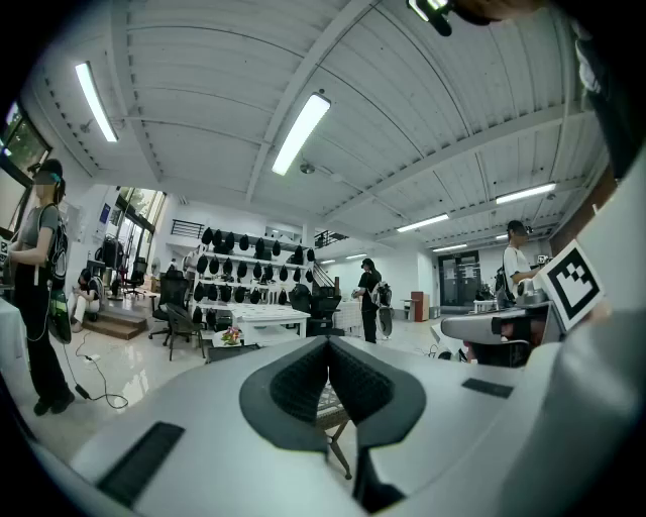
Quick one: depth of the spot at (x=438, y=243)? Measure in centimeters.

It's roughly 454.8 centimeters from the lens.

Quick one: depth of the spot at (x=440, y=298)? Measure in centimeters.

It's roughly 498.9 centimeters from the lens.

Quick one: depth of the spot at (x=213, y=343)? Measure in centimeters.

It's roughly 174.1 centimeters from the lens.

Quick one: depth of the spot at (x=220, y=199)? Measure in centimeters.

It's roughly 256.9 centimeters from the lens.

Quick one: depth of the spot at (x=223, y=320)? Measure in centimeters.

It's roughly 206.8 centimeters from the lens.

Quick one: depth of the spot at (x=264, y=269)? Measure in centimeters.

It's roughly 249.2 centimeters from the lens.

